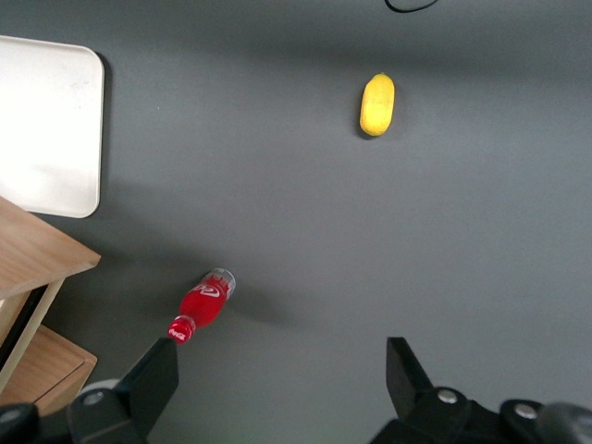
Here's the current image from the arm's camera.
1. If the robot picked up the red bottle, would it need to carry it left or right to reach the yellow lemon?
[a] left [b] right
[b] right
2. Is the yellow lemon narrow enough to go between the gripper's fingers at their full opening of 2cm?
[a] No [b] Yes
[a] No
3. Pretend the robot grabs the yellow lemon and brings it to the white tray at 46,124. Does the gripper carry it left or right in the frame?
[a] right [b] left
[b] left
